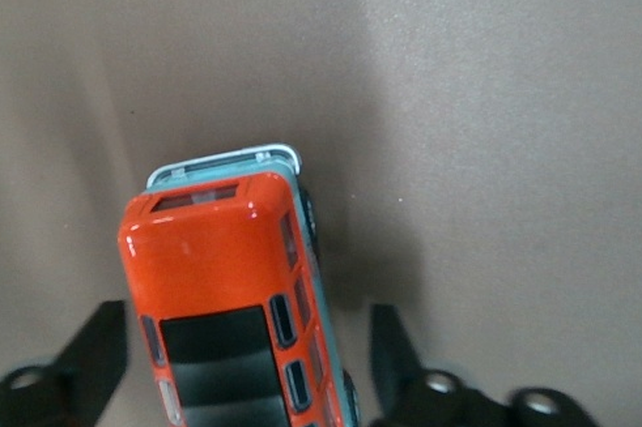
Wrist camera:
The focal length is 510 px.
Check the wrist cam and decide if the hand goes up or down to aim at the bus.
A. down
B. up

B.

